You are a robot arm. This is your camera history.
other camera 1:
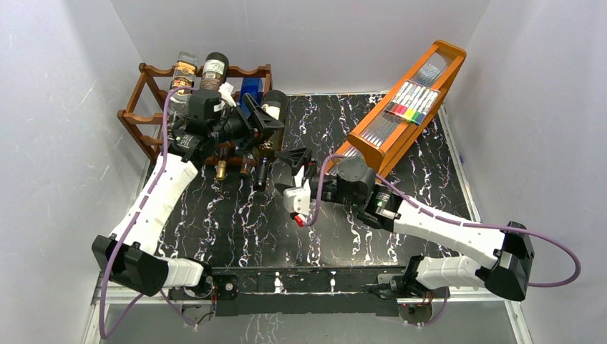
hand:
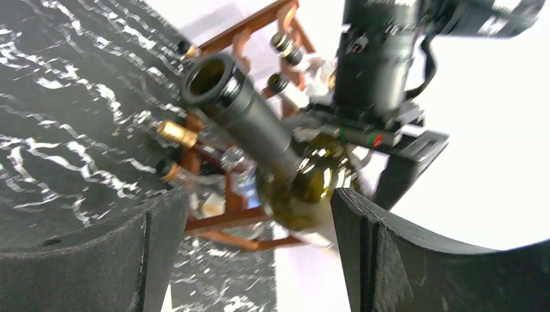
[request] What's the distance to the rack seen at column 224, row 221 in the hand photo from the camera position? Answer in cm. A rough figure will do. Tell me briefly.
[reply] It's about 41 centimetres away.
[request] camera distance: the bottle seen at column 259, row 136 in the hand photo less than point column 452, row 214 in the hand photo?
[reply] yes
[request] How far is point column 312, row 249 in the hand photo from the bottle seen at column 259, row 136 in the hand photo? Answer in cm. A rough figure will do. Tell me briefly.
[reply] Approximately 65 centimetres.
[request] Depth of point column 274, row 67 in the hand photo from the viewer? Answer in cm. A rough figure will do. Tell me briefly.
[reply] Its depth is about 80 centimetres.
